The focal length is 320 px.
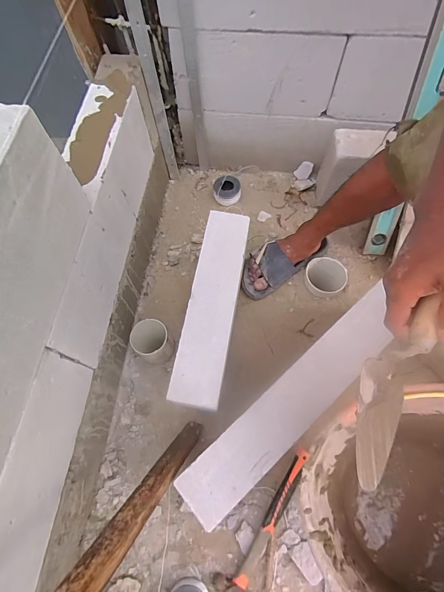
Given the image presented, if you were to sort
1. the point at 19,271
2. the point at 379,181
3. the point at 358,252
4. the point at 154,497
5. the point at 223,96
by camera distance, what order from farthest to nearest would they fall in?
the point at 358,252
the point at 223,96
the point at 379,181
the point at 154,497
the point at 19,271

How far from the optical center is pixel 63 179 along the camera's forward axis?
0.503m

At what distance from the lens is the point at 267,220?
3.388 ft

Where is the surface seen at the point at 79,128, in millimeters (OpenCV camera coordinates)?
(-298, -351, 677)

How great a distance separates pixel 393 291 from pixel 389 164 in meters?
0.363

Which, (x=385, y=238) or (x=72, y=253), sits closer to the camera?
(x=72, y=253)

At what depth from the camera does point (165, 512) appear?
0.723m

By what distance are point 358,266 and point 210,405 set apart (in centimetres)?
62.1

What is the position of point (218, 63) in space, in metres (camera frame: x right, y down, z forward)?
(-0.009, -0.570, 0.796)

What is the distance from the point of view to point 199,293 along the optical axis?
0.713 metres

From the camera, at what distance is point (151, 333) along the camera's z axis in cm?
79.6

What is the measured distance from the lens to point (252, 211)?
3.445ft

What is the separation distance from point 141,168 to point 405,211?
689mm

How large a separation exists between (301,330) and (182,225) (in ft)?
1.617

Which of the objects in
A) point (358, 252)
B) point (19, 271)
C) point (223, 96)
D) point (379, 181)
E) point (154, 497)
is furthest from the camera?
point (358, 252)

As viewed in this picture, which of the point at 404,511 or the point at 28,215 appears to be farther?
the point at 404,511

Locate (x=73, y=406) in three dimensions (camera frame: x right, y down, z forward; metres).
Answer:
(-0.285, 0.212, 0.622)

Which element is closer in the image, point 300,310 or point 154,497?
point 154,497

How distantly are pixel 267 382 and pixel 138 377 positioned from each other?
1.099 feet

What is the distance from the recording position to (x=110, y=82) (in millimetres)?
725

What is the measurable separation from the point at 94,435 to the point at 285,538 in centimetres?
47.4

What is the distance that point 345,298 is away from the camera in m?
0.918

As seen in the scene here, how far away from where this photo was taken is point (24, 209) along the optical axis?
424mm
